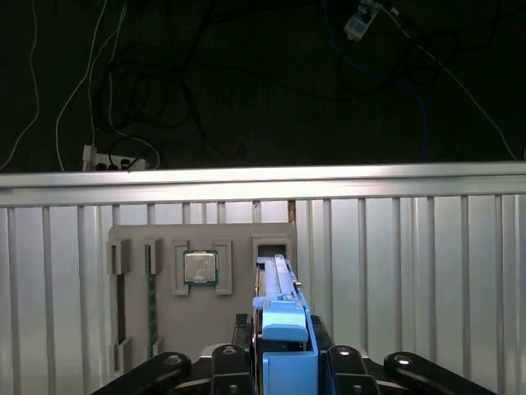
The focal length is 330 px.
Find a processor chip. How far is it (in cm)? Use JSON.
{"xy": [200, 262], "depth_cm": 34.7}
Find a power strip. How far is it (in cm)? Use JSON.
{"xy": [95, 160], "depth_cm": 117.0}
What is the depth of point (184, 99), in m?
1.186
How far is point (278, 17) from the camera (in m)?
1.181
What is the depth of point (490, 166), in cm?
36.8
